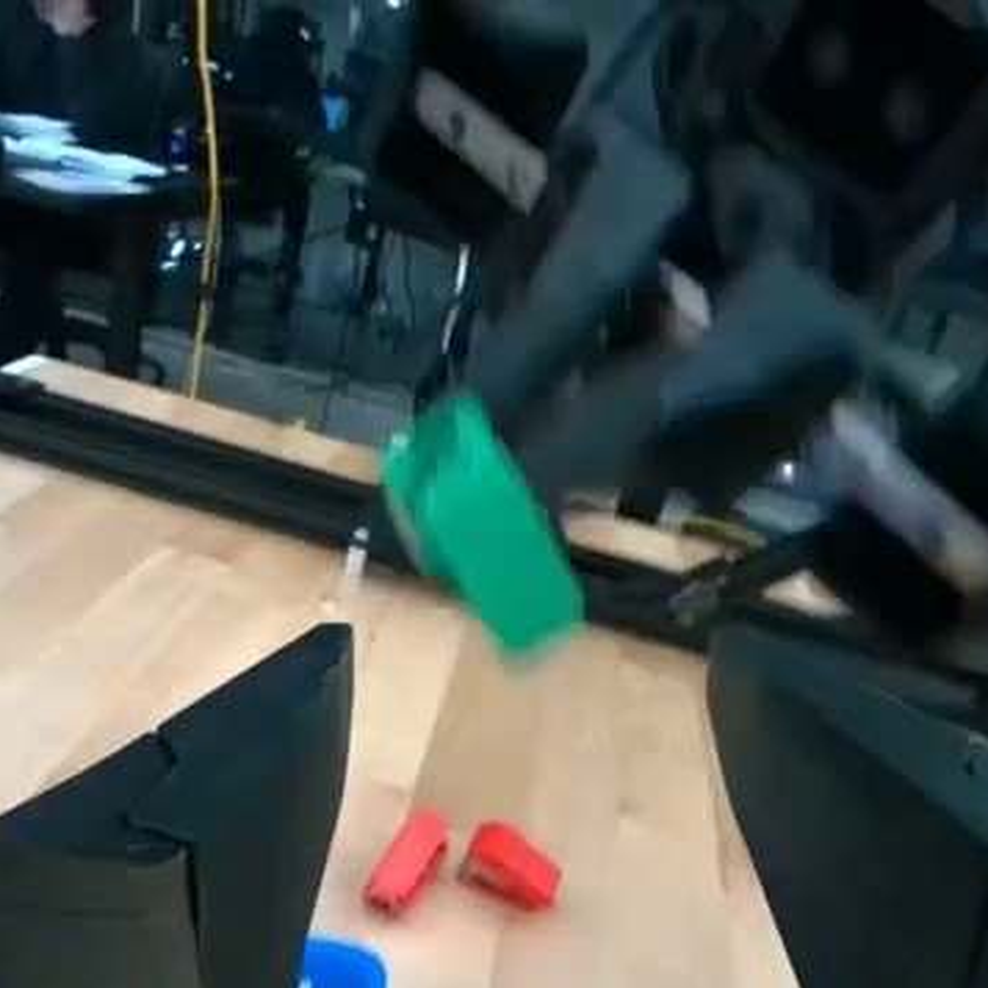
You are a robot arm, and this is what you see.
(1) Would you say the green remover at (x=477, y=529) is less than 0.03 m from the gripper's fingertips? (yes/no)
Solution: no
